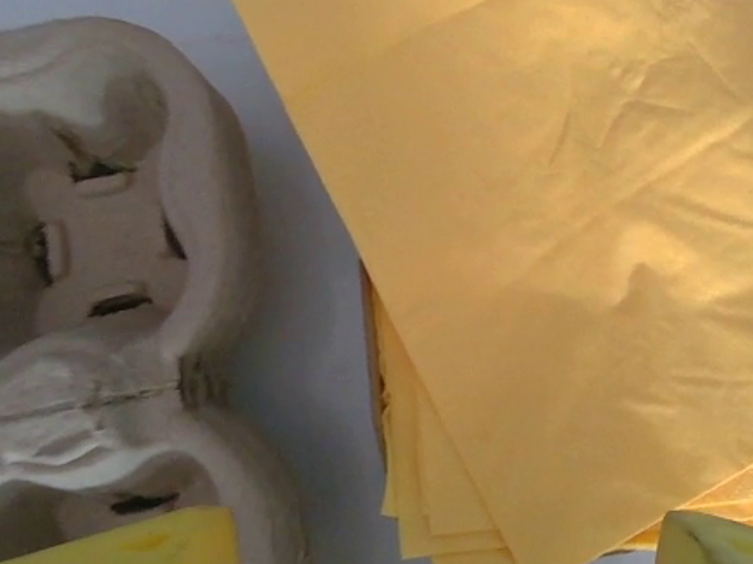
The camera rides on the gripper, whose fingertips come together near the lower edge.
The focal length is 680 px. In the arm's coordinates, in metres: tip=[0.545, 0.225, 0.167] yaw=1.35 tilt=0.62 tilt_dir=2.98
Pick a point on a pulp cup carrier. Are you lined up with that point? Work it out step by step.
Pulp cup carrier: pixel (47, 318)
Where the gripper would land, going straight down: (461, 481)
Error right in the picture ≈ -0.133 m
Error up in the picture ≈ 0.046 m
Picture right, in the arm's axes = (cos(yaw), sin(yaw)) = (cos(1.35), sin(1.35)) = (0.219, 0.976)
Picture up, in the arm's axes = (-sin(yaw), cos(yaw)) = (-0.976, 0.219)
Move = error right × picture right + error up × picture up = -0.133 × (0.219, 0.976) + 0.046 × (-0.976, 0.219) = (-0.074, -0.120) m
Goal = tip + move = (0.545, 0.225) + (-0.074, -0.120) = (0.471, 0.105) m
Length of the move = √((-0.074)² + (-0.120)²) = 0.141 m
Lined up (within 0.02 m)? 0.141 ≥ 0.02, so no
